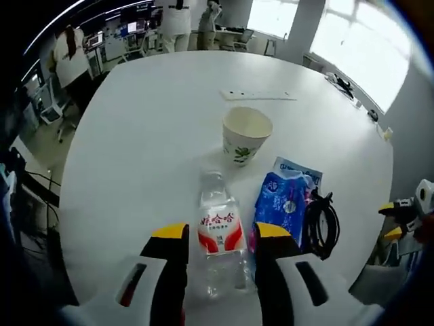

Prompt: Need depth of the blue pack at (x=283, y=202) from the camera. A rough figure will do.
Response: Looks like 7 inches.

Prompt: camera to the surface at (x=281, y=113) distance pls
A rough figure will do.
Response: Looks like 14 inches.

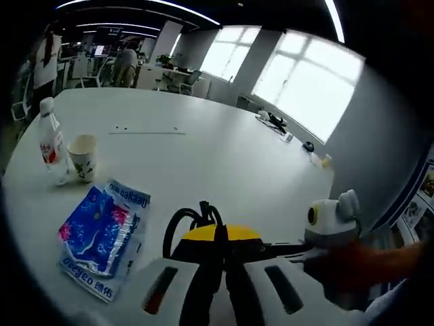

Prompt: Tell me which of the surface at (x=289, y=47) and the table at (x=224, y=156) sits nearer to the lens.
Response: The table at (x=224, y=156) sits closer.

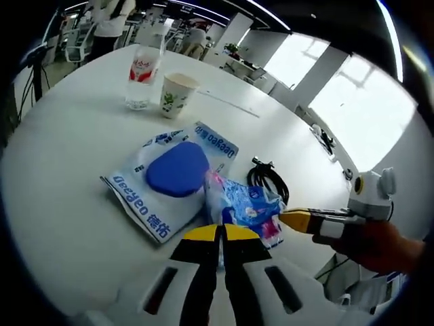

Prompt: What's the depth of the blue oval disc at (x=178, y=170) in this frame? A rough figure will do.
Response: Maybe 8 inches.

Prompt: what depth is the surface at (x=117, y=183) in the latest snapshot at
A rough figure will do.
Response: About 5 inches.

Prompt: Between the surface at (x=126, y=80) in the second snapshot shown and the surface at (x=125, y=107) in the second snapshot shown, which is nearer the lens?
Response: That would be the surface at (x=125, y=107) in the second snapshot shown.

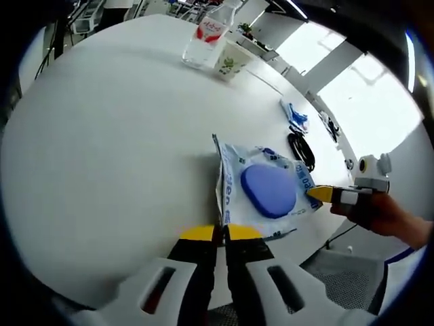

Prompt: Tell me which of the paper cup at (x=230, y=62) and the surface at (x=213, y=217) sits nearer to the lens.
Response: Going with the surface at (x=213, y=217).

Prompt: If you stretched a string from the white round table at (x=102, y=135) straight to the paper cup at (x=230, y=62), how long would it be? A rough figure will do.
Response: About 10 inches.

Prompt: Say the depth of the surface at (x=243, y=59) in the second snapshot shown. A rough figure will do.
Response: The camera is 107 inches from the surface at (x=243, y=59) in the second snapshot shown.

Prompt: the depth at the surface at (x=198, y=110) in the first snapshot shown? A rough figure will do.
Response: Roughly 12 inches from the viewpoint.

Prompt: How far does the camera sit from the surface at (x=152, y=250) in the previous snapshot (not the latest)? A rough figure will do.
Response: Depth: 5 inches.

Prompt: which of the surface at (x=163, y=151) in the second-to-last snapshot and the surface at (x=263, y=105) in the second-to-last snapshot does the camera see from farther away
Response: The surface at (x=263, y=105) in the second-to-last snapshot, I'd say.

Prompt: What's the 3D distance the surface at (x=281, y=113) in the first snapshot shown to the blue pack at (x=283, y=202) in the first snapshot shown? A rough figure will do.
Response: Around 10 inches, point to point.

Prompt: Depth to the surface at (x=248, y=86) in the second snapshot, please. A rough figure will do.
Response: 105 inches from the camera.

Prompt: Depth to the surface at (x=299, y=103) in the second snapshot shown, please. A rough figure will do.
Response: 80 inches or so.

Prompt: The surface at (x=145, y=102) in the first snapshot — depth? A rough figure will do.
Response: 12 inches, roughly.

